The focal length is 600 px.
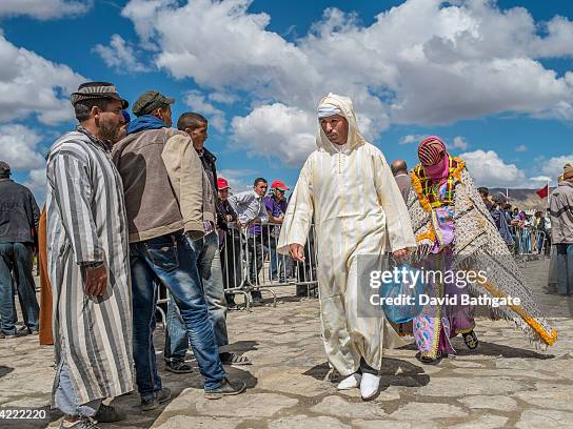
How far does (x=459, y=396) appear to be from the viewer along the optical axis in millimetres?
3798

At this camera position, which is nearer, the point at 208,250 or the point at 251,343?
the point at 208,250

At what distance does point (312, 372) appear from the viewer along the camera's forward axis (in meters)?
4.59

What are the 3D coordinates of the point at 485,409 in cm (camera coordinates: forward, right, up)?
(351, 118, -116)

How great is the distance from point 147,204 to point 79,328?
86 centimetres

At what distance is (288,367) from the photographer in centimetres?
481

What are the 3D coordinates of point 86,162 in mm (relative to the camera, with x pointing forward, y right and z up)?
(3223, -1069, 279)

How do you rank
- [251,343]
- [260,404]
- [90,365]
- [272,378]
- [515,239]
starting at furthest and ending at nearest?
[515,239], [251,343], [272,378], [260,404], [90,365]

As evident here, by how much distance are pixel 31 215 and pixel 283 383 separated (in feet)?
15.8

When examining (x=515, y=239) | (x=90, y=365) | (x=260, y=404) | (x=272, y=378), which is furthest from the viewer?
(x=515, y=239)

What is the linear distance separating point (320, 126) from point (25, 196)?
16.2 feet

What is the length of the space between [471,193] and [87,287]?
3.18 meters

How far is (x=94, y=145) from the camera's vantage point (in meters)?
3.34

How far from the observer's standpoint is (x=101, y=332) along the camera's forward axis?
3221 mm

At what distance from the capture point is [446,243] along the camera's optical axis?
4.84 metres

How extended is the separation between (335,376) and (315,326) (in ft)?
9.04

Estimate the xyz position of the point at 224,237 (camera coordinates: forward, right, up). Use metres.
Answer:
(8.87, -0.91, -0.34)

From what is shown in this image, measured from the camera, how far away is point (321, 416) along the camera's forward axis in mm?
3516

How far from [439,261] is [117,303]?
2.78 meters

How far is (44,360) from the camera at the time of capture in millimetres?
5690

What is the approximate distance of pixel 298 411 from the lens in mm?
3622

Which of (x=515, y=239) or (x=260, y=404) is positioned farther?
(x=515, y=239)

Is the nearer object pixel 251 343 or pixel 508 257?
pixel 508 257
